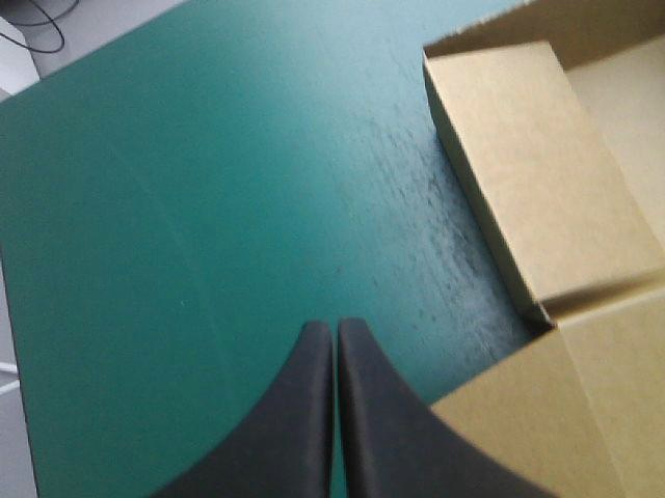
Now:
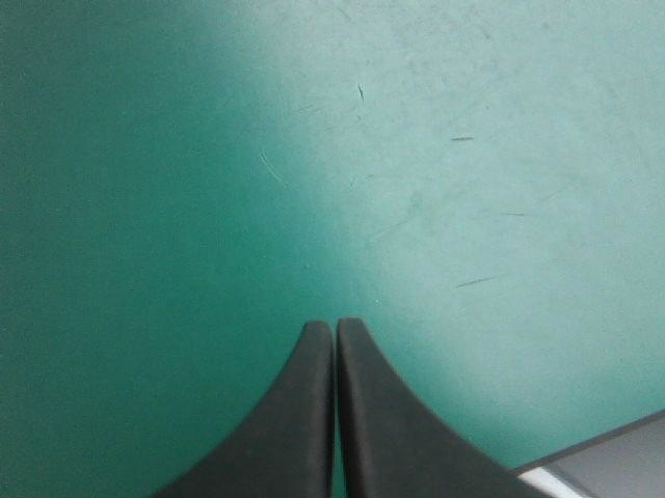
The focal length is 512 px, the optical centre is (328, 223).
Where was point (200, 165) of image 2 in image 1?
out of view
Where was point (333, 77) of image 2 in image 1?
out of view
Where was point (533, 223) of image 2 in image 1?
out of view
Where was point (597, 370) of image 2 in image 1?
out of view
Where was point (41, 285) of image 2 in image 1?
out of view
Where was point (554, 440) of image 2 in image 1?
out of view
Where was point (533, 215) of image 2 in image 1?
out of view
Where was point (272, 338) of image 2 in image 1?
out of view
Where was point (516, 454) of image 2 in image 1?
out of view
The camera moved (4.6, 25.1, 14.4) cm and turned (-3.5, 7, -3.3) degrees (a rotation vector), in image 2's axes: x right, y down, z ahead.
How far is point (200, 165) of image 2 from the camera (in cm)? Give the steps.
Match in image 1: out of view, so can't triangulate
Depth by eye ≈ 22.8 cm
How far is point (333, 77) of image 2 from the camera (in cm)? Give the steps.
Match in image 1: out of view, so can't triangulate
Depth by eye ≈ 22.9 cm
